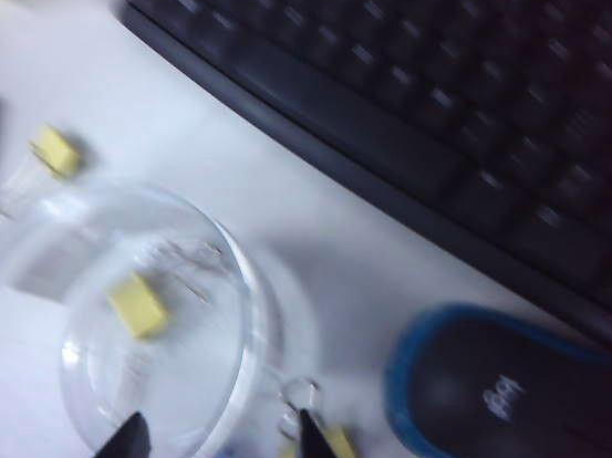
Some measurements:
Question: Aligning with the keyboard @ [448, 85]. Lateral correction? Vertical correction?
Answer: right by 76 mm and up by 23 mm

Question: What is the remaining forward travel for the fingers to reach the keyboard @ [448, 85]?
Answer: around 139 mm

